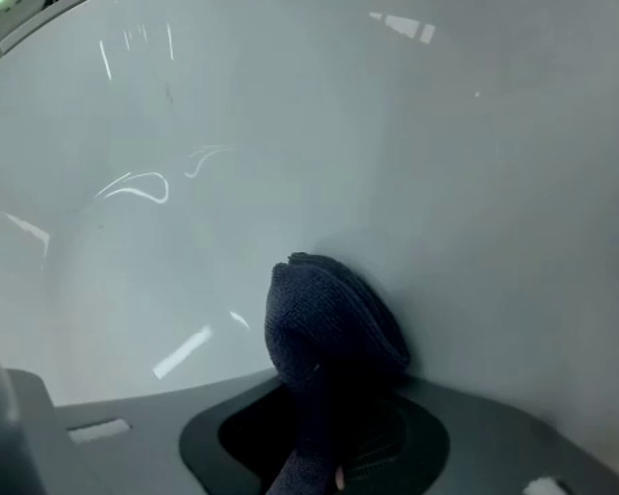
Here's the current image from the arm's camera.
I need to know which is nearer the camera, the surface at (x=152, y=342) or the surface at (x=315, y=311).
the surface at (x=315, y=311)

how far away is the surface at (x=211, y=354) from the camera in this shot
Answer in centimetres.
~22.8 cm

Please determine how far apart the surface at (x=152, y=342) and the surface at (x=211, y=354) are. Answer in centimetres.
~12.3 cm

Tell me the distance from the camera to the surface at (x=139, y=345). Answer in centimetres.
~25.7 cm

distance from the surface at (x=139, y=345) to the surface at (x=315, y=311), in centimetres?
~34.5 cm

